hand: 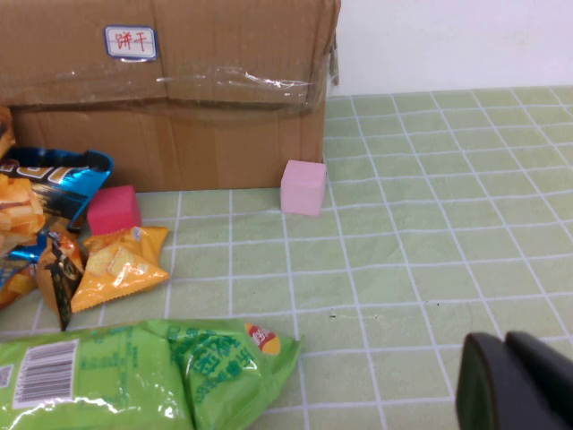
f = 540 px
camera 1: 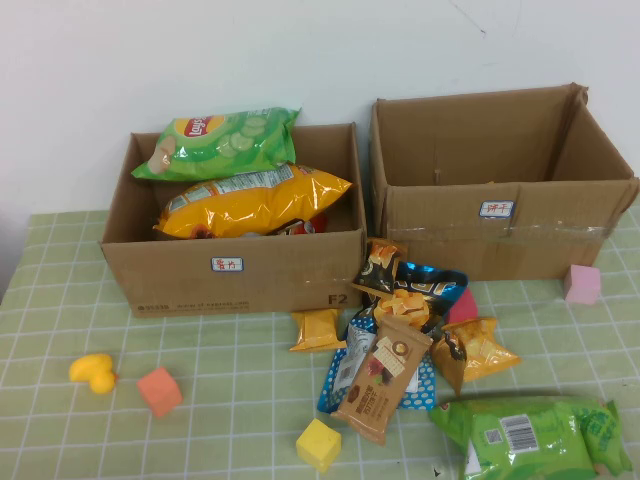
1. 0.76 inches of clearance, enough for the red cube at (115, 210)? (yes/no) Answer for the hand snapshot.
no
